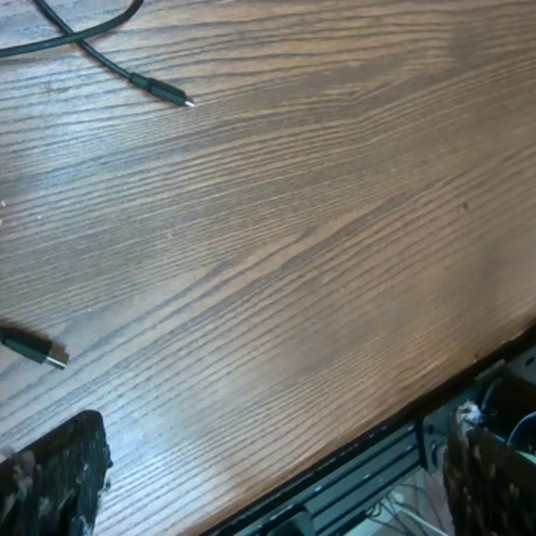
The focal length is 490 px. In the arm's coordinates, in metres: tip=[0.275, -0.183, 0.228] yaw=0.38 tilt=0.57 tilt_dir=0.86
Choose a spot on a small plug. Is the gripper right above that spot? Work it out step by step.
Small plug: pixel (34, 347)
Spot straight below the gripper: (90, 254)
Offset right in the picture ≈ -0.036 m
Offset up in the picture ≈ -0.052 m
Picture right, in the arm's axes = (cos(yaw), sin(yaw)) = (cos(0.38), sin(0.38)) = (0.929, 0.371)
Picture up, in the arm's axes = (-sin(yaw), cos(yaw)) = (-0.371, 0.929)
Move = offset right · picture right + offset up · picture up = -0.036 · (0.929, 0.371) + (-0.052) · (-0.371, 0.929) = (-0.014, -0.062) m
Target = tip + move = (0.275, -0.183) + (-0.014, -0.062) = (0.261, -0.245) m
Distance to move = √((-0.014)² + (-0.062)²) = 0.064 m
Lined up (within 0.02 m)? 0.064 ≥ 0.02, so no
